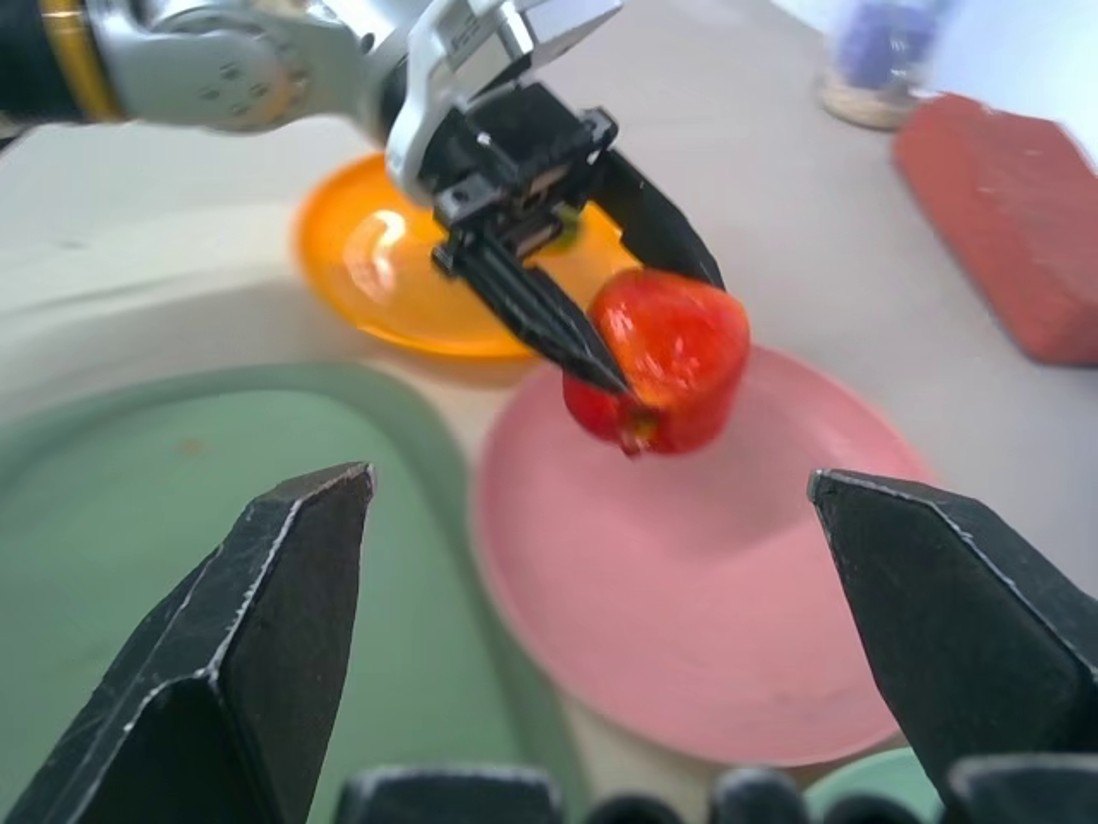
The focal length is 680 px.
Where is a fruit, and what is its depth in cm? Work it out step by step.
Pixel: (676, 333)
Edges: (627, 454), (686, 278)
Size in pixels = √((686 − 627)² + (454 − 278)²) = 186 px
Physical size ≈ 6.6 cm
Distance from the camera = focal length × physical size / size in pixels = 680 × 6.6 / 186 = 24.1 cm
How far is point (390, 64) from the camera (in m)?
0.255
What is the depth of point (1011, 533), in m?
0.071
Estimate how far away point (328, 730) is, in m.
0.079
